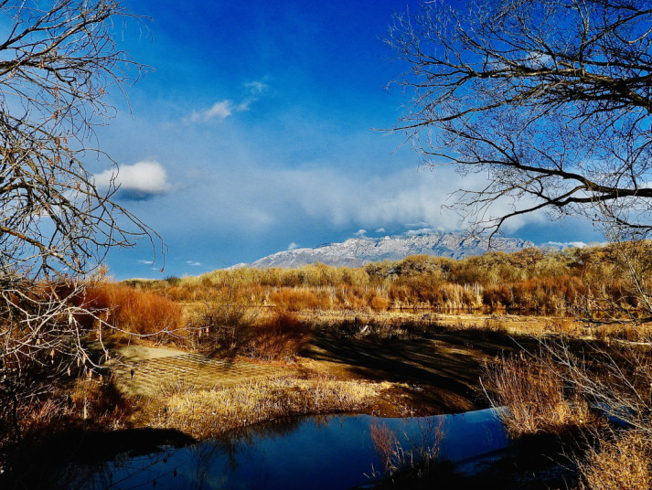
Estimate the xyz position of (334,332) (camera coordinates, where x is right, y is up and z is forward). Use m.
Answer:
(0.35, -3.35, 15.38)

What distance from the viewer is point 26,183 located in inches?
105

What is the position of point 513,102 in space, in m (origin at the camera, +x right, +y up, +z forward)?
(1.84, 1.39, 3.78)

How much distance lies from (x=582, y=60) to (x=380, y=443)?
5.23m

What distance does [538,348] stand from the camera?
38.7 feet

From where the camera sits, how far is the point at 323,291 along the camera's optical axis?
25610mm

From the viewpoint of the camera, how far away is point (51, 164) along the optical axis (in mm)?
2635

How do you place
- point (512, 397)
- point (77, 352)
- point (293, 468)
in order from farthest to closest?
point (512, 397)
point (293, 468)
point (77, 352)

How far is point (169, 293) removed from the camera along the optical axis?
22739 mm

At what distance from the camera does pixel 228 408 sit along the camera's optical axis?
7.11 m

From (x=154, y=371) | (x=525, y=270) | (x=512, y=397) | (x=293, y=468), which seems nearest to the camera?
(x=293, y=468)

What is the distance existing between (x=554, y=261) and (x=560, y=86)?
37988mm

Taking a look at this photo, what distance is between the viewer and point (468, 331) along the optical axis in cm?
1540

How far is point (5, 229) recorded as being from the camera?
2.76 metres

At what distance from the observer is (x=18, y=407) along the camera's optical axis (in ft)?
16.8

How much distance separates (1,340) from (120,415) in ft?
10.2

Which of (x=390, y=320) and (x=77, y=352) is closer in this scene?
(x=77, y=352)

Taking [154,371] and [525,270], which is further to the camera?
[525,270]

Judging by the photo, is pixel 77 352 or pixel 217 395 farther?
pixel 217 395

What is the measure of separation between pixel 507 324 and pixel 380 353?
6.71m

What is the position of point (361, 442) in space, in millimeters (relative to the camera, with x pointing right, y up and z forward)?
(588, -3157, 6430)

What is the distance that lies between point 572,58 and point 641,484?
357 cm

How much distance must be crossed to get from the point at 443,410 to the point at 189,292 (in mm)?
19361
